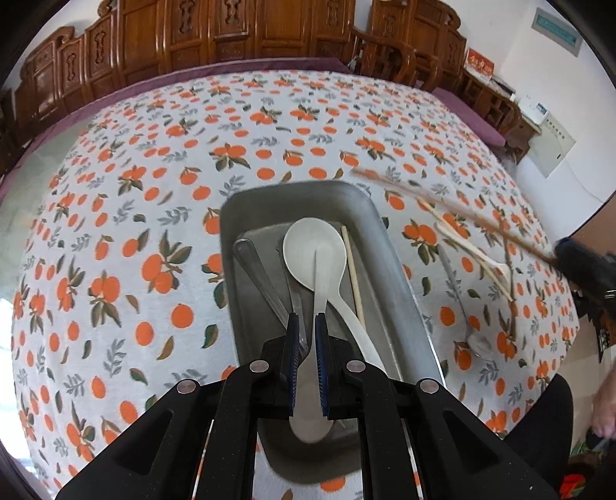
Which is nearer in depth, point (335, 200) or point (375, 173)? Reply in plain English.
In the depth comparison of point (335, 200) and point (375, 173), the closer one is point (335, 200).

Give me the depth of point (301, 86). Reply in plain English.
The photo places point (301, 86) at a depth of 407 mm.

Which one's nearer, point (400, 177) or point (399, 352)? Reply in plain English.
Comparing point (400, 177) with point (399, 352), the nearer to the camera is point (399, 352).

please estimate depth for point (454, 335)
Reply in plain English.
Point (454, 335) has a depth from the camera of 199 mm.

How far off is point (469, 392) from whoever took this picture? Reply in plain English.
From where the picture was taken, point (469, 392) is about 172 mm away.

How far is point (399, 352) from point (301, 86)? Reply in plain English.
Measured point to point, point (399, 352) and point (301, 86) are 516 mm apart.

